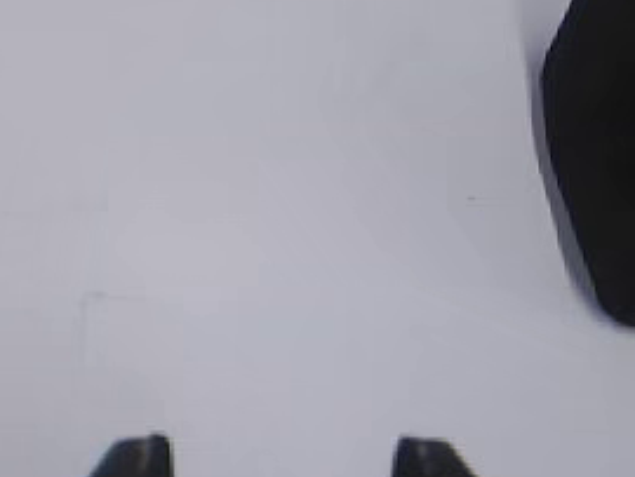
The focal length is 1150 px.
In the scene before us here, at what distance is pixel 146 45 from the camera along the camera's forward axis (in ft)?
1.629

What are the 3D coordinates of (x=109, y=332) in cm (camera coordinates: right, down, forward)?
(-7.2, 3.3, 39.6)

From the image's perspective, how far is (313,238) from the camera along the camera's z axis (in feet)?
1.421

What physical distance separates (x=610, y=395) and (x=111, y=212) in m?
0.191

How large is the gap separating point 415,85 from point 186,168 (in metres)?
0.109

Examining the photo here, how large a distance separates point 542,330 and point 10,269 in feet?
0.626

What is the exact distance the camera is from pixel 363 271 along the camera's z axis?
42.5 cm

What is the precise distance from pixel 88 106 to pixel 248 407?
0.158 m

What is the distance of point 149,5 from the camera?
514 millimetres

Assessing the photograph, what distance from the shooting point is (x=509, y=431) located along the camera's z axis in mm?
384

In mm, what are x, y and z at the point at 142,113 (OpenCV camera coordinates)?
(-72, -51, 469)

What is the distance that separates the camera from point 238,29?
510mm

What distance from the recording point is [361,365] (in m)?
0.397

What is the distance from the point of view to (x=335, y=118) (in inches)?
18.78

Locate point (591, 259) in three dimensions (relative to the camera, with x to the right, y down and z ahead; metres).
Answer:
(0.099, 0.008, 0.422)

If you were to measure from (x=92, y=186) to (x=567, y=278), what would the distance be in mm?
182

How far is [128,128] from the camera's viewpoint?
0.464 m

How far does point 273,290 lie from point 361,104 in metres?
0.107
